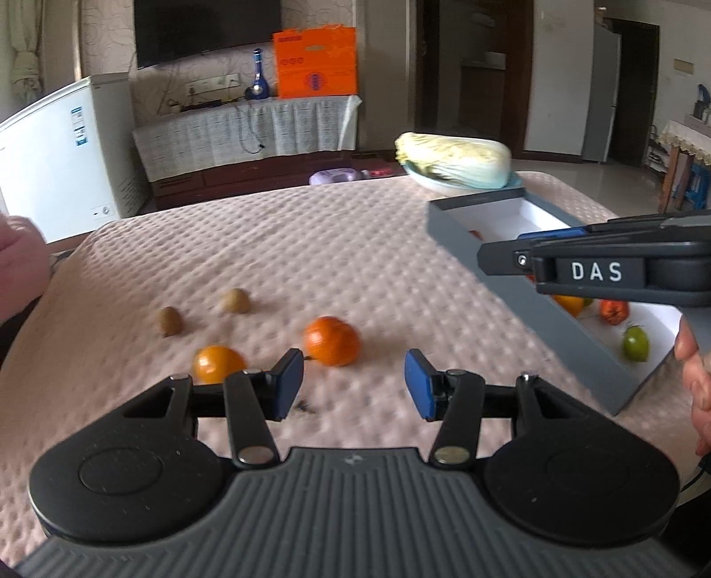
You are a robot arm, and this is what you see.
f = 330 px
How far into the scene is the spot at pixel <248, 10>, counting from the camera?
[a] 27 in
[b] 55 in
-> b
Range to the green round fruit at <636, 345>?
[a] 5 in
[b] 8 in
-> b
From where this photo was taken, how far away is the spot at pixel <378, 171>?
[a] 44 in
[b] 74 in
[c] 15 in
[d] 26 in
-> b
